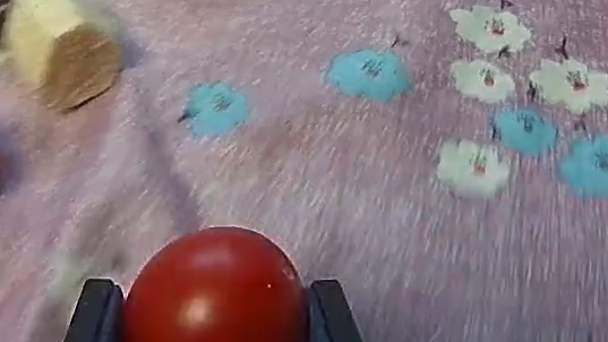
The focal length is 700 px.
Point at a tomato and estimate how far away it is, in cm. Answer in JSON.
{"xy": [216, 316], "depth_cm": 10.3}
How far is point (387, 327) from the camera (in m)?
0.159
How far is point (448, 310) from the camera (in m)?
0.160
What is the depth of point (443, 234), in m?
0.174
